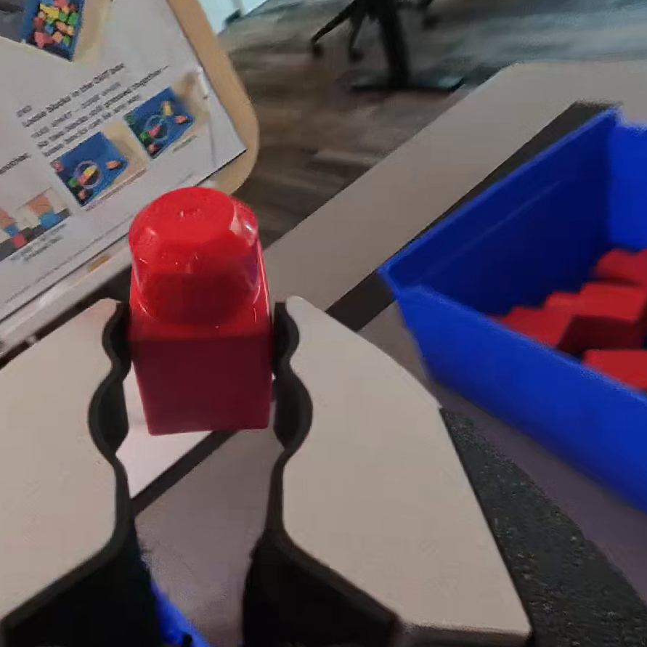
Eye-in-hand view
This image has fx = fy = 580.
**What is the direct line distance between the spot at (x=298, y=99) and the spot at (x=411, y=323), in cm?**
~287.0 centimetres

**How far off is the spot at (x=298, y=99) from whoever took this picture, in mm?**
~3049 millimetres

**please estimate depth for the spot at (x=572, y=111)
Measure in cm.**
~69.6 centimetres

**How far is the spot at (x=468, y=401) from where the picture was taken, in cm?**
~43.7 centimetres

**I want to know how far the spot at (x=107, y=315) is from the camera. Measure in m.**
~0.111 metres

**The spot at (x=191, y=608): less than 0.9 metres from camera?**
Yep

